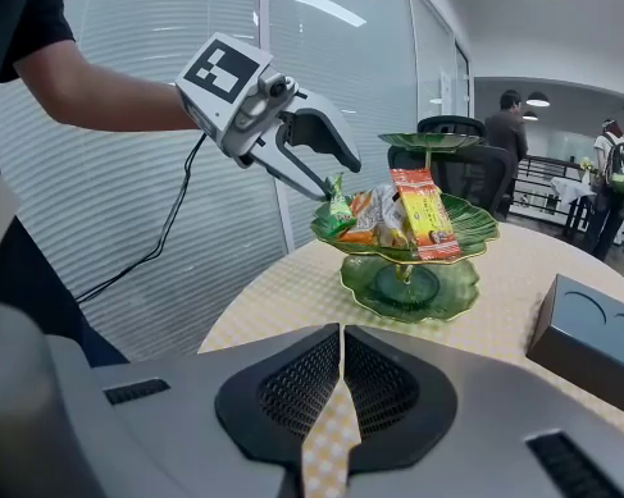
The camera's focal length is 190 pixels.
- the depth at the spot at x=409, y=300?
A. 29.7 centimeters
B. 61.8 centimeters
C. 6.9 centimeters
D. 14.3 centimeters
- A
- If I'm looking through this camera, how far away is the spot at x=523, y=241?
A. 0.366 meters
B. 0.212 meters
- A
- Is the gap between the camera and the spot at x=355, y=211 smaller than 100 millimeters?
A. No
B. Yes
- A
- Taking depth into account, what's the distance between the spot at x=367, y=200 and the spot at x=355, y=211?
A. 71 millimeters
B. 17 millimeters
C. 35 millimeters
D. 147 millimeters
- B
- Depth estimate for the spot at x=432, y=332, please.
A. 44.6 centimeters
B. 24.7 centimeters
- B
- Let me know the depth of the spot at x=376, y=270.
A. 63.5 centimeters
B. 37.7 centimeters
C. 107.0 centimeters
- B
